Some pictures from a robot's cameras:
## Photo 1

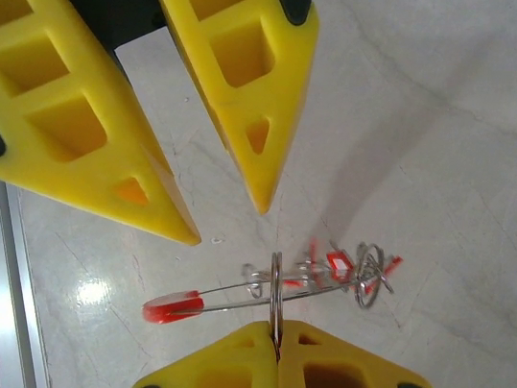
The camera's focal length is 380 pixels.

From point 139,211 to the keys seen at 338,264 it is 9.8 inches.
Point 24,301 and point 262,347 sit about 12.7 inches from each other.
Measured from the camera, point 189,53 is 2.8 inches away.
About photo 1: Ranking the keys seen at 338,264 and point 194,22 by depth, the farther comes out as the keys seen at 338,264.
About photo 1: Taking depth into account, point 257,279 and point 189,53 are 10.0 inches apart.
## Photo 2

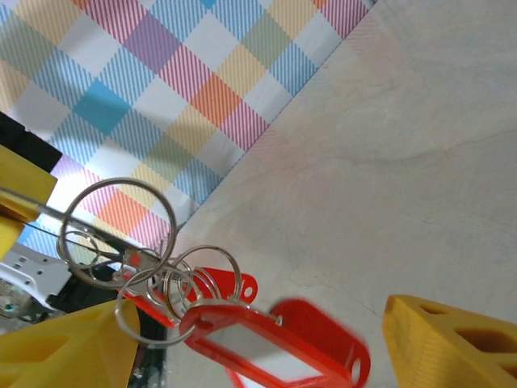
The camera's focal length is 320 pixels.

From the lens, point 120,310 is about 3.3 inches away.
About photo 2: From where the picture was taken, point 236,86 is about 28.6 inches away.
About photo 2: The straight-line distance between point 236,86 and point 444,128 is 20.5 inches.
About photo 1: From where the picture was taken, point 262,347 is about 3.0 inches away.
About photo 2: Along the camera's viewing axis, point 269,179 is 20.8 inches out.
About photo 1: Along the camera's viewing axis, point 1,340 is 12.5 inches out.
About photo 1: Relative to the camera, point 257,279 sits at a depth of 12.0 inches.
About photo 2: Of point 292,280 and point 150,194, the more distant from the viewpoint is point 150,194.
